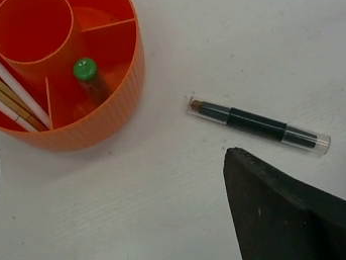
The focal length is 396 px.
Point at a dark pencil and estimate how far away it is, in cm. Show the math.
Location: (258, 125)
Edge pixels: (189, 104), (328, 146)
Size in pixels = sqrt((328 - 189)**2 + (146 - 104)**2) = 145 px
Actual size ~ 12.2 cm
Distance from the camera = focal length * actual size / size in pixels = 396 * 12.2 / 145 = 33.3 cm
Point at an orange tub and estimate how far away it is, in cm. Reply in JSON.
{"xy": [102, 122], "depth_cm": 29.1}
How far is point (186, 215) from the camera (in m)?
0.337
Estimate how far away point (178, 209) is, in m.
0.339
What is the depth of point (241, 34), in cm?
38.0
